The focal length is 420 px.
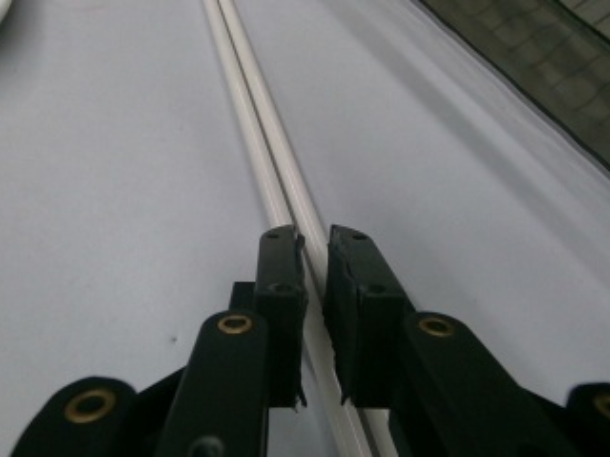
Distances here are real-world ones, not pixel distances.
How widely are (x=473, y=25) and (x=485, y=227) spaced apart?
0.247ft

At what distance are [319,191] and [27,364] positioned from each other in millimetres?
95

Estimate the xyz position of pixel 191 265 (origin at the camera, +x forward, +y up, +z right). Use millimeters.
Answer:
(119, -11, -33)

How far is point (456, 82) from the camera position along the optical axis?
0.15 m

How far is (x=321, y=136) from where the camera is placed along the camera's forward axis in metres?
0.14

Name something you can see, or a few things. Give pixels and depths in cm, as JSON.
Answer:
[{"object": "white chopsticks", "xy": [264, 143], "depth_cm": 13.6}]

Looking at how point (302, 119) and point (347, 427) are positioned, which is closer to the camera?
point (347, 427)

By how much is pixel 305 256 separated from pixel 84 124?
8.9 cm

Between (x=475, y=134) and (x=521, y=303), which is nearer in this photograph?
(x=521, y=303)

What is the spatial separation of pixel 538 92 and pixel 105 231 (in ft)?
0.50

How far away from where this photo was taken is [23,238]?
0.381 ft

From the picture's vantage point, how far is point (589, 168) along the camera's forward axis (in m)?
0.14

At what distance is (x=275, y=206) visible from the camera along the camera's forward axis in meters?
0.12

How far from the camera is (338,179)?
0.13m

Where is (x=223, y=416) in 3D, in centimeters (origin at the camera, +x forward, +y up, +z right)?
(5.0, -2.3, -1.0)

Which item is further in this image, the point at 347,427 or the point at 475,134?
the point at 475,134

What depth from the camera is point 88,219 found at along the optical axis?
12.0 centimetres

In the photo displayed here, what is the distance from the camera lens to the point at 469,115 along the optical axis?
0.484ft
